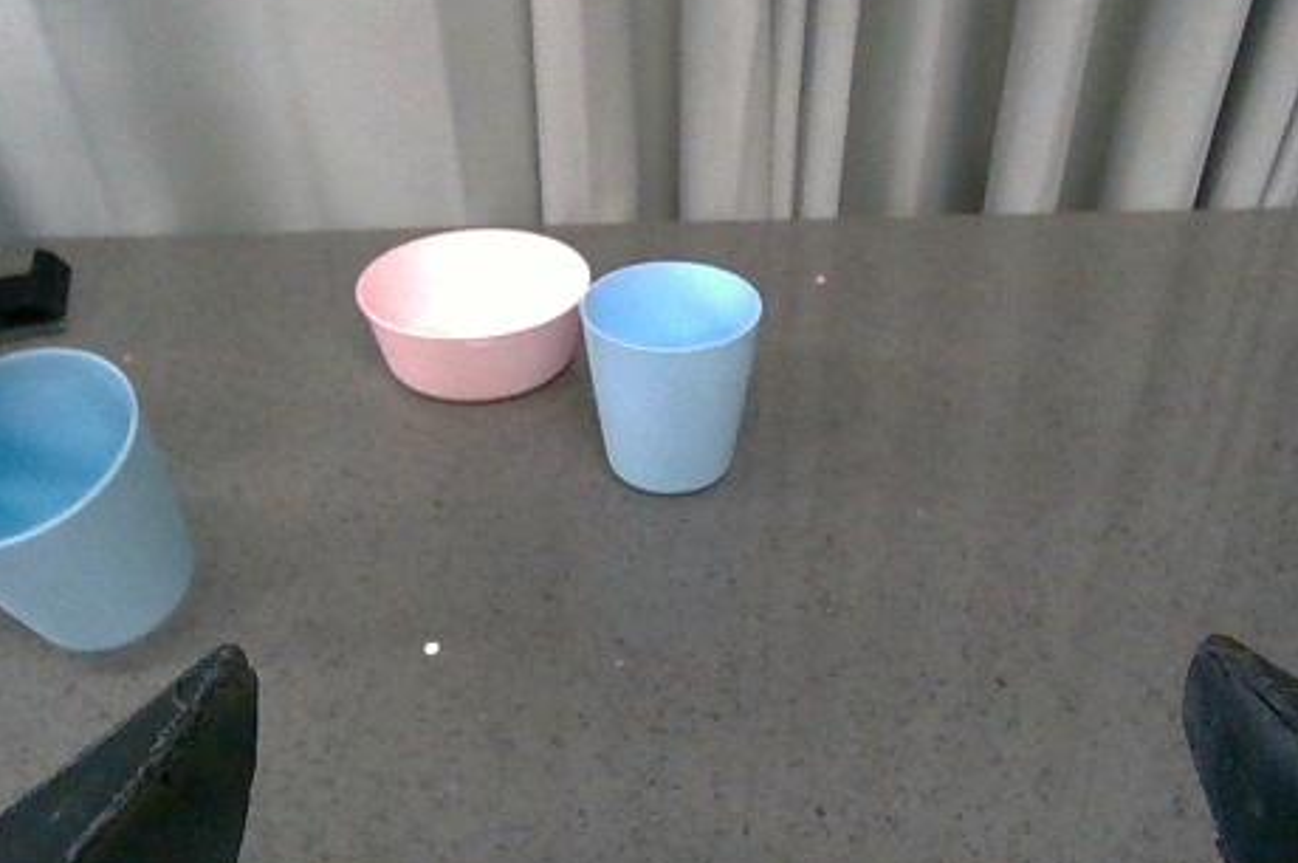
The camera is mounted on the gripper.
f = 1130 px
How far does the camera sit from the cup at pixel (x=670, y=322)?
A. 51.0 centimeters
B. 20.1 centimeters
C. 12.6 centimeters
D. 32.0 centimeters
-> A
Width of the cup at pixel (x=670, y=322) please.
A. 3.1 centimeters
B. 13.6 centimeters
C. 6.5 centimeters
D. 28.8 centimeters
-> C
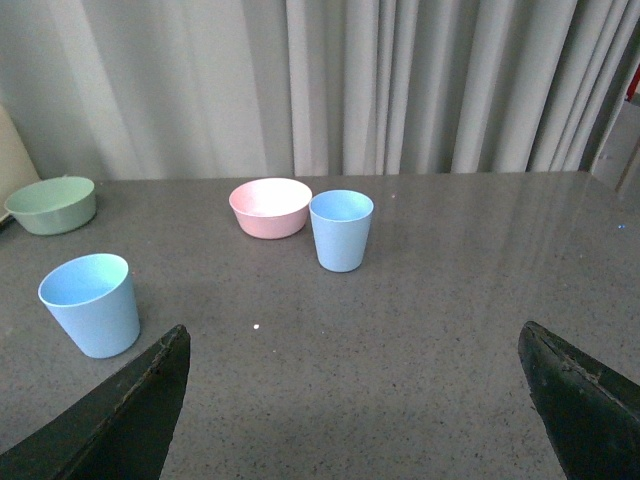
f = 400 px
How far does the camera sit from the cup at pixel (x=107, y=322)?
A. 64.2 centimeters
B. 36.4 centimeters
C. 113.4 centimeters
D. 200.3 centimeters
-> B
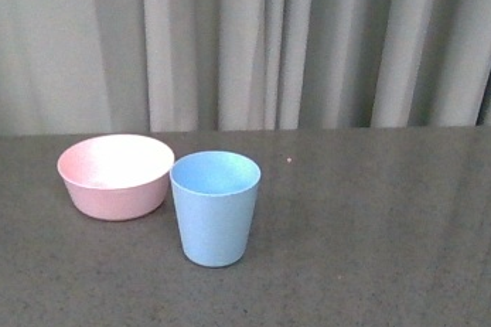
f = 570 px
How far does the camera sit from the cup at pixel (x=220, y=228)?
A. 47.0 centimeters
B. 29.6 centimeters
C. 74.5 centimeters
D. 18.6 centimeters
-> A
